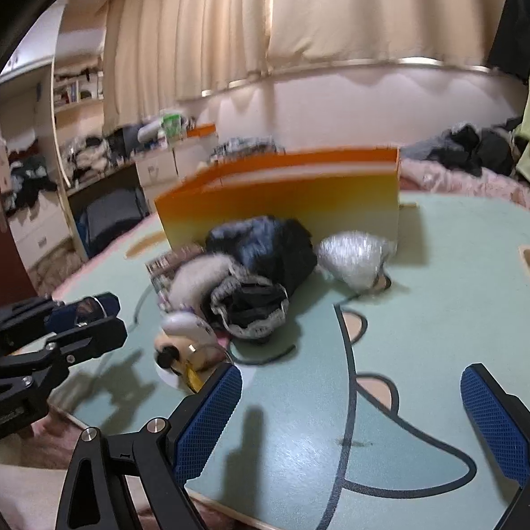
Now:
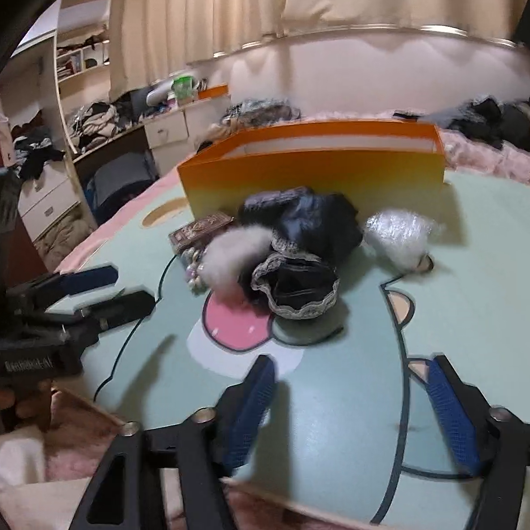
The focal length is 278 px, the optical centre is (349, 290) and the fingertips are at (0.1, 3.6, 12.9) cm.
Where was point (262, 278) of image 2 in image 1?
[220, 301]
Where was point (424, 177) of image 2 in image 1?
[378, 199]
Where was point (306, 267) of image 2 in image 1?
[258, 290]
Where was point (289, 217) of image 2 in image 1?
[244, 244]
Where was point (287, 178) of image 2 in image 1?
[251, 207]
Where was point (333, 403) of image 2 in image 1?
[280, 420]
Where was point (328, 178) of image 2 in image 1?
[288, 206]
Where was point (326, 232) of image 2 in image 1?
[277, 255]
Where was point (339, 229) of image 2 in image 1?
[290, 252]
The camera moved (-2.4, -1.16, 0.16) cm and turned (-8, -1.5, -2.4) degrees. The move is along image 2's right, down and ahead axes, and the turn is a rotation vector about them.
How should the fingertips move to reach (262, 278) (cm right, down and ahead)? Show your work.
Same point in image 1: (220, 301)
Lens distortion: too large to triangulate
Depth ≈ 15.2 cm
Right of the camera = (x − centre x) × depth ÷ focal length = (262 − 349) × 15.2 ÷ 278 = -4.8 cm
Down from the camera = (y − centre y) × depth ÷ focal length = (278 − 290) × 15.2 ÷ 278 = -0.7 cm
Offset = (right, down, depth) − fingertips = (-4.8, -0.7, 15.2) − (0.1, 3.6, 12.9) = (-4.9, -4.3, 2.3) cm
Between the fingers? no
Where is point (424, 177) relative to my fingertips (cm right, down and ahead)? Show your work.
Same point in image 1: (378, 199)
Lens distortion: too large to triangulate
Depth ≈ 18.0 cm
Right of the camera ≈ 5.3 cm
Down from the camera ≈ -7.9 cm
Offset = (right, down, depth) − fingertips = (5.3, -7.9, 18.0) − (0.1, 3.6, 12.9) = (5.2, -11.5, 5.1) cm
Between the fingers? no
